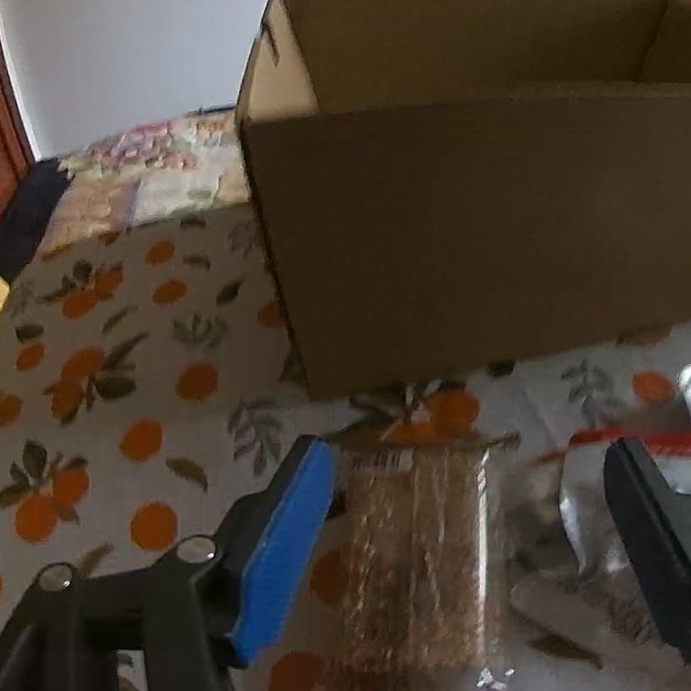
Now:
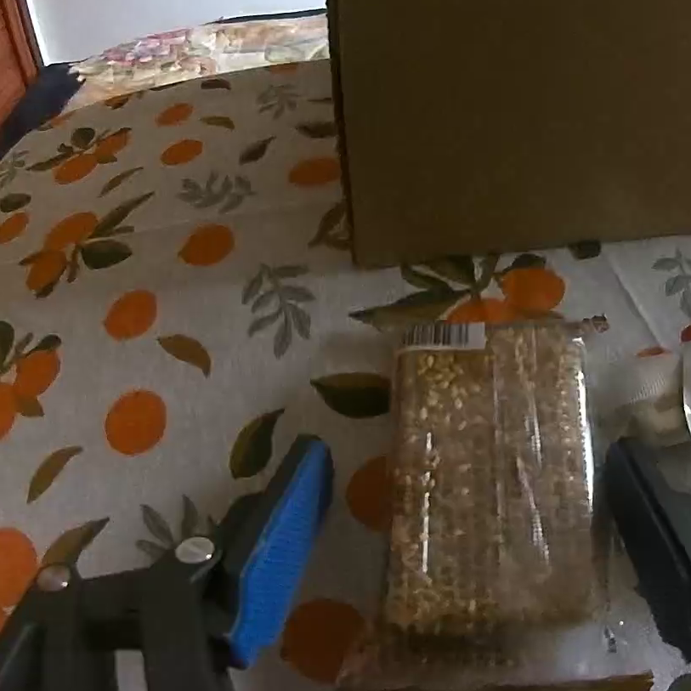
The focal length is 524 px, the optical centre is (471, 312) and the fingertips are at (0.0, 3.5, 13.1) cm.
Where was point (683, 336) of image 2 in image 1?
[571, 442]
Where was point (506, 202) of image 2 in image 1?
[430, 339]
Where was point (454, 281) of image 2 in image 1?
[390, 408]
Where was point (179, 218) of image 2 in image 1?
[172, 356]
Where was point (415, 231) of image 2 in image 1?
[357, 368]
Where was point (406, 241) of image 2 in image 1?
[350, 377]
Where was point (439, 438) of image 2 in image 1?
[375, 537]
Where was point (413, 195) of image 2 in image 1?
[347, 348]
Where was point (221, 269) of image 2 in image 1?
[209, 402]
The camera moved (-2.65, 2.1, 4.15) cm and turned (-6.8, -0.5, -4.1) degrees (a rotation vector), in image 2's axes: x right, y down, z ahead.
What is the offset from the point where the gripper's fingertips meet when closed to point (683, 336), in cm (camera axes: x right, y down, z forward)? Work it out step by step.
In image 1: (571, 442)
Lens distortion: too large to triangulate
Depth ≈ 14.9 cm
Right of the camera ≈ 6.4 cm
Down from the camera ≈ 0.7 cm
Offset = (right, down, depth) - fingertips = (6.4, 0.7, 14.9) - (0.0, 3.5, 13.1) = (6.4, -2.8, 1.8) cm
Between the fingers? no
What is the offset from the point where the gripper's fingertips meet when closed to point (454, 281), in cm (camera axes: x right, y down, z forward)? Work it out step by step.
In image 1: (390, 408)
Lens distortion: small
Without the rotation = (390, 408) rotated by (6.8, 0.5, 4.1) degrees = (391, 339)
Parallax in x = 391 - 454 = -63 px
Pixels from centre = 391 - 471 = -80 px
Depth = (focal length * move right - pixels from centre * move ahead) / parallax = (524 * (-2.65) - (-80) * 4.15) / (-63) = (-1388.6 - (-332)) / (-63) = -1056.6 / (-63) = 16.8 cm
Right of the camera = (x - centre x) * depth / focal length = (454 - 471) * 16.8 / 524 = -0.5 cm
Down from the camera = (y - centre y) * depth / focal length = (281 - 312) * 16.8 / 524 = -1.0 cm
Offset = (right, down, depth) - fingertips = (-0.5, -1.0, 16.8) - (0.0, 3.5, 13.1) = (-0.5, -4.5, 3.7) cm
Between the fingers? no
